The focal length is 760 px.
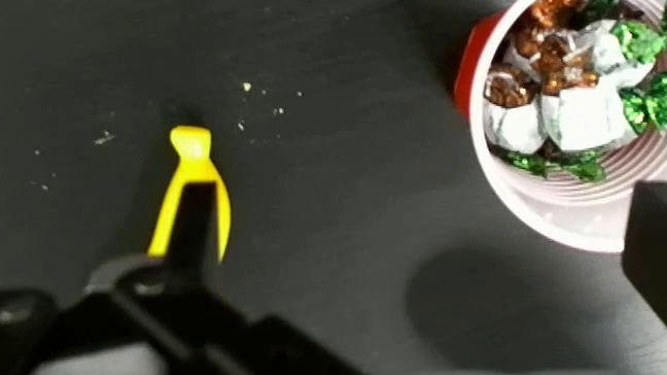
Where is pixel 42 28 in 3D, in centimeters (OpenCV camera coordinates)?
(-11.6, -6.3, 29.0)

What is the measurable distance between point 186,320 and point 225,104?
20.5cm

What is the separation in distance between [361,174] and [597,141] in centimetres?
11.1

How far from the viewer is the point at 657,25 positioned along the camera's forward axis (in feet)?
0.708

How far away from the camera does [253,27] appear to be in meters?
0.293

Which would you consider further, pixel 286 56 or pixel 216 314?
pixel 286 56

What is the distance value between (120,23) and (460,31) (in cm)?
13.4

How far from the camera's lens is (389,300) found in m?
0.332

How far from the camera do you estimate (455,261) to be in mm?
327

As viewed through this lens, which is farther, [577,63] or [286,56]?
[286,56]

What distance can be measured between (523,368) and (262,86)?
0.549ft

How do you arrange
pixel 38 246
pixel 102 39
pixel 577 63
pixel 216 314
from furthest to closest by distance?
pixel 38 246
pixel 102 39
pixel 577 63
pixel 216 314

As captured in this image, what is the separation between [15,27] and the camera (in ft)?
0.951

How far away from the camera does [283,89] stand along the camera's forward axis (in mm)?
301

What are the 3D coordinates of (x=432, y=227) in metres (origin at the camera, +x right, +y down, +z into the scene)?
(0.041, 0.016, 0.322)

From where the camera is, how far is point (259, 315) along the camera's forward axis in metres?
0.333

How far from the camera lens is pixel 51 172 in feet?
1.018

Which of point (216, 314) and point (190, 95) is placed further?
point (190, 95)

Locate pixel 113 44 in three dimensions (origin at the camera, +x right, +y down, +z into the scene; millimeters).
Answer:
(-88, -57, 293)

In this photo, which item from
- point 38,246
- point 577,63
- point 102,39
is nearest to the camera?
point 577,63

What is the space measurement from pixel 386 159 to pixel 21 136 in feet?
0.498

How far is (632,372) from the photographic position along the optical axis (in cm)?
34.4

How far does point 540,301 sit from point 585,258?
0.026 m
